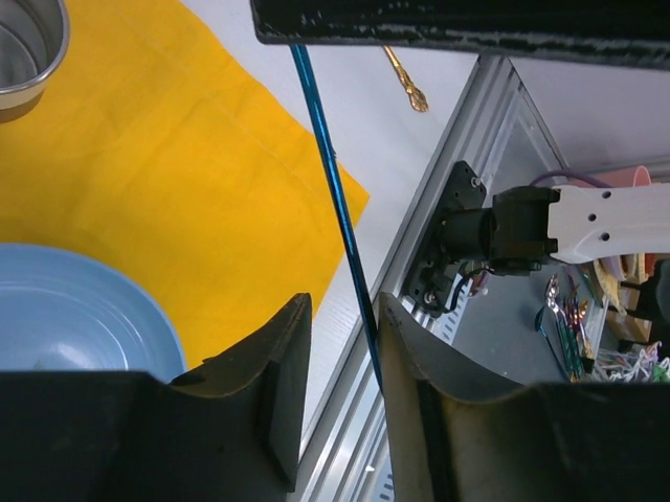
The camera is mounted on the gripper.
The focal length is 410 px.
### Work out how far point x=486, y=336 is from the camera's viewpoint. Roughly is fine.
58 centimeters

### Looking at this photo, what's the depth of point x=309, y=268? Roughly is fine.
38 centimeters

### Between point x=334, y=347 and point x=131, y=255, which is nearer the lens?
point x=131, y=255

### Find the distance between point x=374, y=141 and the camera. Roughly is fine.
44 centimeters

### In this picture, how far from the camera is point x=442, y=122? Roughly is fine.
52 centimeters

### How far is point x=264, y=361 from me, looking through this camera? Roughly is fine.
9 centimeters

